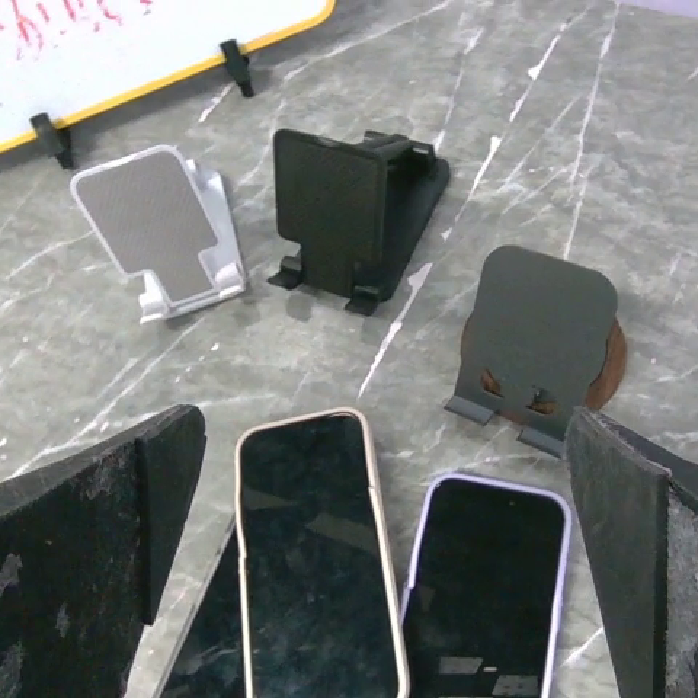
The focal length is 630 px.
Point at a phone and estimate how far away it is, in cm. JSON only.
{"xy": [320, 610], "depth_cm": 30.6}
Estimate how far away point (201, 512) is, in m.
0.36
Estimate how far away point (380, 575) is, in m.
0.31
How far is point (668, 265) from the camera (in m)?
0.39
